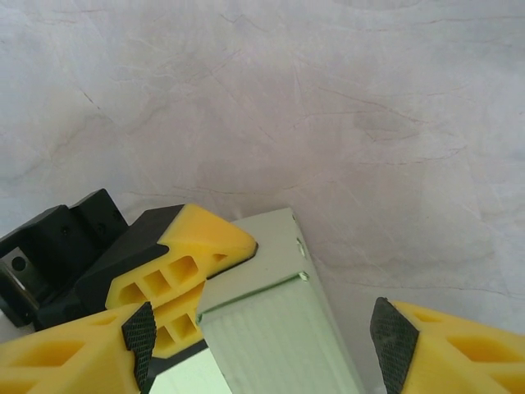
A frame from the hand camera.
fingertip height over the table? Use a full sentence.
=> The tool tip's height over the table is 11.6 cm.
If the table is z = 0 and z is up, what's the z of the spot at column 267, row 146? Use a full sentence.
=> Relative to the table, the height of the spot at column 267, row 146 is 0.0 cm.
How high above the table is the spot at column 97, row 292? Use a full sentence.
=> The spot at column 97, row 292 is 10.7 cm above the table.
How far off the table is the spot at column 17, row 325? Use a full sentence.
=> Measured up from the table, the spot at column 17, row 325 is at 11.9 cm.
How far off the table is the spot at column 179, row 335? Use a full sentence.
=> The spot at column 179, row 335 is 9.1 cm above the table.
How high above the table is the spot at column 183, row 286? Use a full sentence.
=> Measured up from the table, the spot at column 183, row 286 is at 9.1 cm.
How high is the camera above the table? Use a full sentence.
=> The camera is 19.3 cm above the table.
